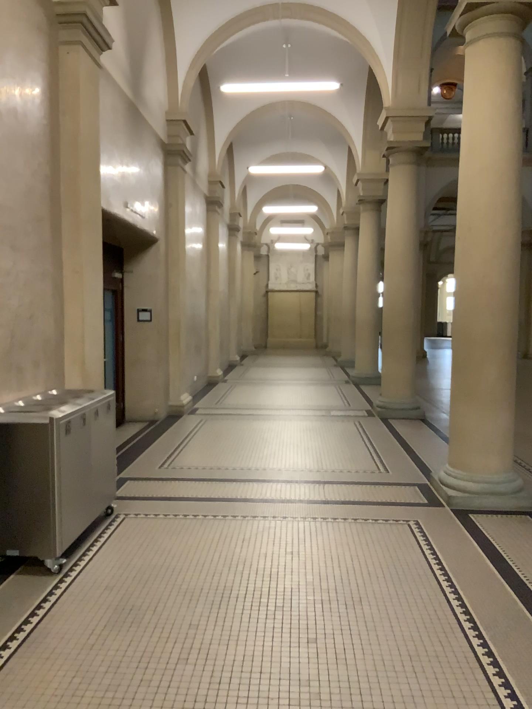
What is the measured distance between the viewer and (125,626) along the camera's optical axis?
3092 mm

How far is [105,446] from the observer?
477cm

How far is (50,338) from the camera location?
4.78 m

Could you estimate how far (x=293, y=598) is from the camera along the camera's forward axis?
3381mm

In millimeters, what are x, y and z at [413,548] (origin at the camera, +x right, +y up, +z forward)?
(1010, -1377, 4055)

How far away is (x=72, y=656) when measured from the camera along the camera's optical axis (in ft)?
9.28

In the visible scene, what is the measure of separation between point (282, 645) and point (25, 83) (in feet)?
13.5

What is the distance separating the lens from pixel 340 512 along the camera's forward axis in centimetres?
475

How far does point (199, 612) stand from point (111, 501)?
75.8 inches

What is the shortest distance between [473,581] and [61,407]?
2.83 metres

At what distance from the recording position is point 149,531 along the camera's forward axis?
171 inches

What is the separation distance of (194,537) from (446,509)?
205 centimetres

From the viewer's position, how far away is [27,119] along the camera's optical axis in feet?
14.4

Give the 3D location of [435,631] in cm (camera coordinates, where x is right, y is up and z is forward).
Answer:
(87, -145, 303)

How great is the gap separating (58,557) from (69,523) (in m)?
0.21

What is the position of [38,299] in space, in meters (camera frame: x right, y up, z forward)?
(-1.75, 0.37, 4.59)

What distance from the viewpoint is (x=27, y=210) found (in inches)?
174
